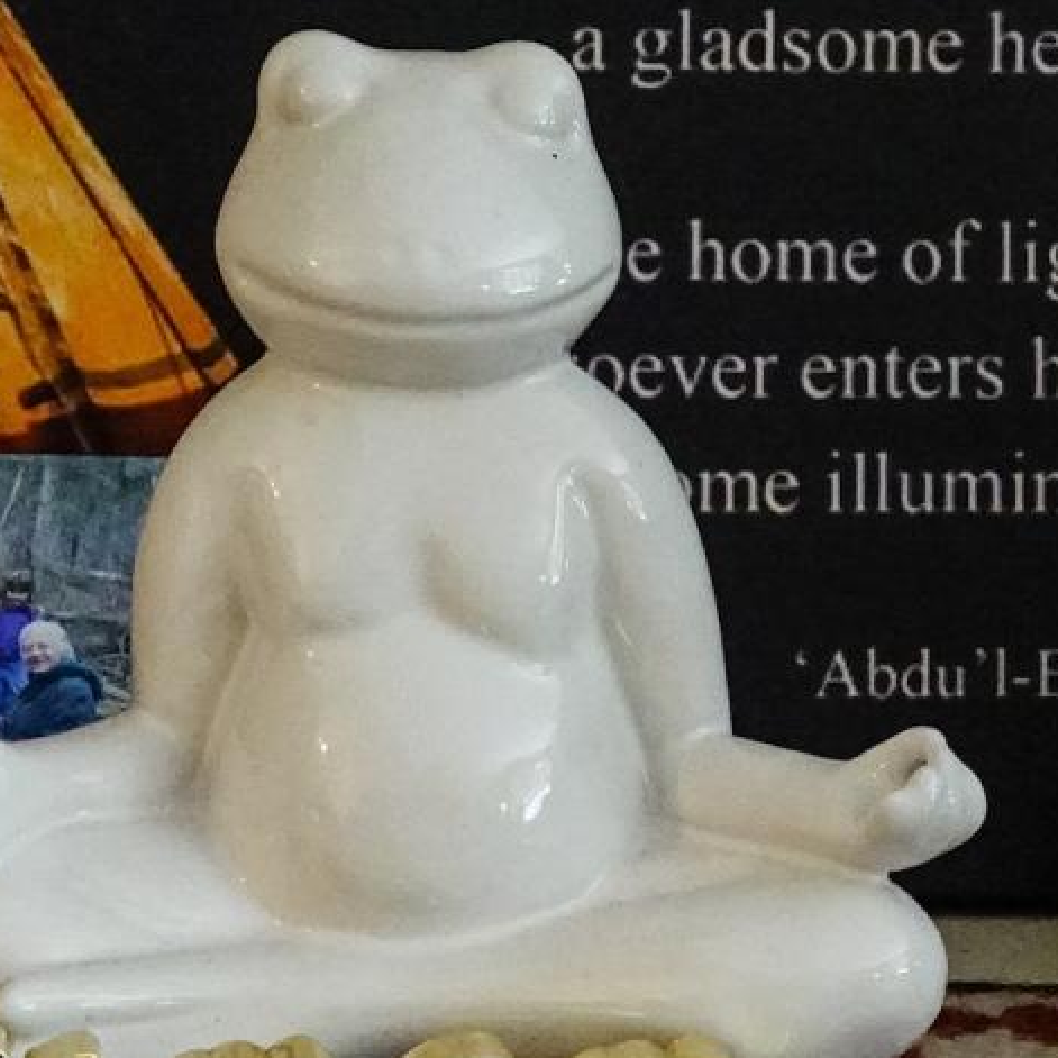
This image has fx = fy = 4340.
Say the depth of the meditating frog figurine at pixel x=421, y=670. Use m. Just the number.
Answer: 0.642
